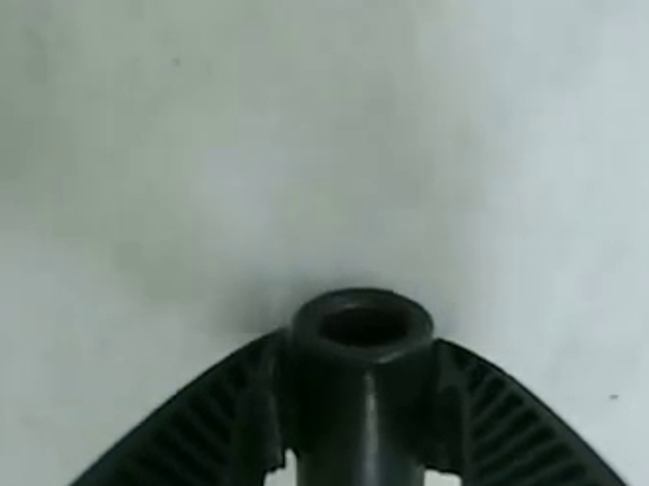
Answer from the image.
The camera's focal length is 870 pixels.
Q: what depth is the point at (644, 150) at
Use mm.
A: About 121 mm from the camera.
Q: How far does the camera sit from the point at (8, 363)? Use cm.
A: About 15.1 cm.
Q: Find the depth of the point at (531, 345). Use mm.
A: About 139 mm from the camera.
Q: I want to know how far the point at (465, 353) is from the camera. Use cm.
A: Estimated at 12.3 cm.
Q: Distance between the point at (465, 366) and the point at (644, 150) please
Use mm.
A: approx 40 mm
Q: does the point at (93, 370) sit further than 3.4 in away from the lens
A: yes
